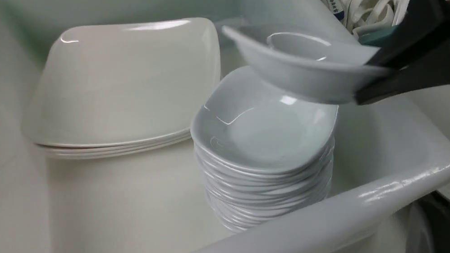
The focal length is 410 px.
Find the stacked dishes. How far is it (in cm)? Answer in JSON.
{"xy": [264, 140], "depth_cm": 37.3}
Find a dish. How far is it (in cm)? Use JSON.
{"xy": [305, 62], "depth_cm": 23.0}
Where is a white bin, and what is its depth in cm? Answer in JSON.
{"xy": [399, 177], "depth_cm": 32.9}
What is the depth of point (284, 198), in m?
0.357
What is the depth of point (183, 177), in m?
0.501
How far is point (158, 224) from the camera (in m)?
0.460
